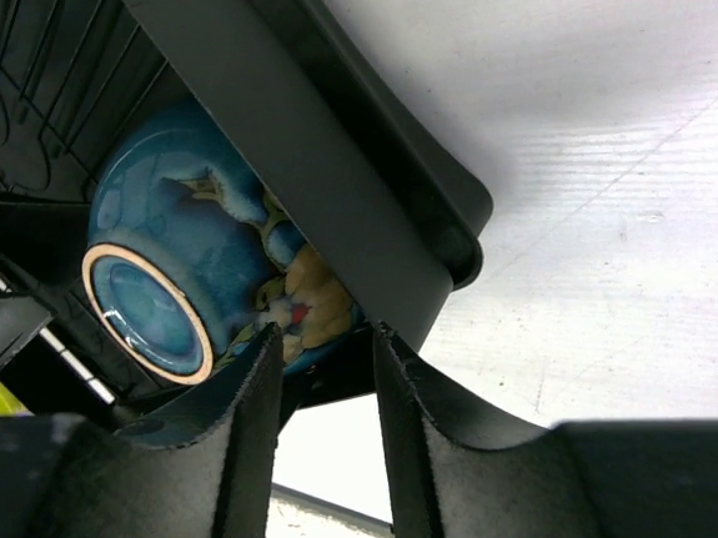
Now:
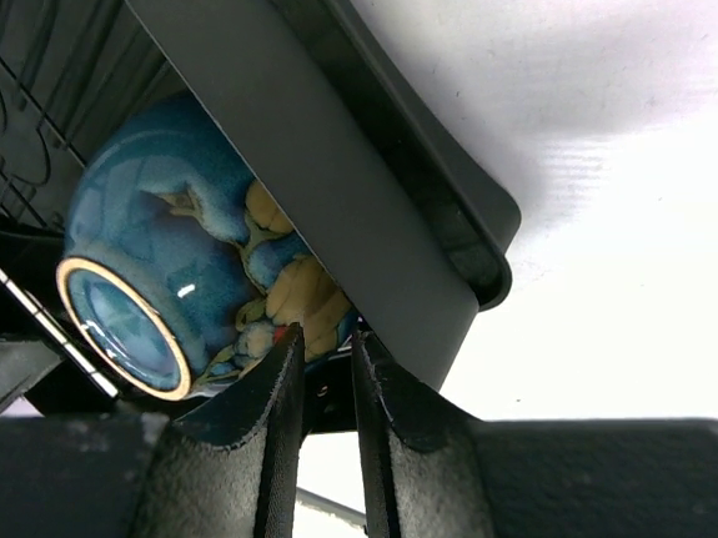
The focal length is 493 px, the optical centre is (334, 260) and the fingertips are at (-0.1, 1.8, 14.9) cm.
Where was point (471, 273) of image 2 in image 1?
[446, 254]
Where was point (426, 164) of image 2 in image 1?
[401, 153]
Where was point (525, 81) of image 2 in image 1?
[489, 77]
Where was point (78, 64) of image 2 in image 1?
[77, 73]
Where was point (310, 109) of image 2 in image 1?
[293, 104]
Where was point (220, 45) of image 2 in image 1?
[210, 45]
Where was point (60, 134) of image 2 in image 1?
[61, 140]
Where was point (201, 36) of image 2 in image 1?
[194, 37]
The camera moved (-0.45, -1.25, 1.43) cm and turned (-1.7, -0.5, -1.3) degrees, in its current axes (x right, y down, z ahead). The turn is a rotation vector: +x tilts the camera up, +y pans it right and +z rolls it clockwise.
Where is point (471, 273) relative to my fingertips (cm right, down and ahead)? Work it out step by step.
In image 1: (446, 254)
Lens distortion: small
Without the rotation = (446, 254) rotated by (1.7, 0.5, 1.3) degrees = (451, 242)
Disparity in y = 242 - 273 = -31 px
Pixels from centre = 242 - 260 = -18 px
Depth = (focal length * move down - pixels from centre * move ahead) / disparity = (493 * (-1.25) - (-18) * 1.43) / (-31) = (-616.25 - (-25.74)) / (-31) = -590.51 / (-31) = 19.0 cm
Right of the camera = (x - centre x) * depth / focal length = (471 - 334) * 19.0 / 493 = 5.3 cm
Down from the camera = (y - centre y) * depth / focal length = (273 - 260) * 19.0 / 493 = 0.5 cm
From the fingertips = (right, down, depth) - fingertips = (5.3, 0.5, 19.0) - (-0.1, 1.8, 14.9) = (5.4, -1.3, 4.1) cm
Is that point where the fingertips would close? no
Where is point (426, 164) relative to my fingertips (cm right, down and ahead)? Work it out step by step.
In image 1: (401, 153)
Lens distortion: small
Without the rotation = (401, 153) rotated by (1.7, 0.5, 1.3) degrees = (408, 139)
Disparity in y = 139 - 164 = -25 px
Pixels from centre = 139 - 260 = -121 px
Depth = (focal length * move down - pixels from centre * move ahead) / disparity = (493 * (-1.25) - (-121) * 1.43) / (-25) = (-616.25 - (-173.03)) / (-25) = -443.22 / (-25) = 17.7 cm
Right of the camera = (x - centre x) * depth / focal length = (426 - 334) * 17.7 / 493 = 3.3 cm
Down from the camera = (y - centre y) * depth / focal length = (164 - 260) * 17.7 / 493 = -3.4 cm
From the fingertips = (right, down, depth) - fingertips = (3.3, -3.4, 17.7) - (-0.1, 1.8, 14.9) = (3.4, -5.2, 2.8) cm
Is that point where the fingertips would close? no
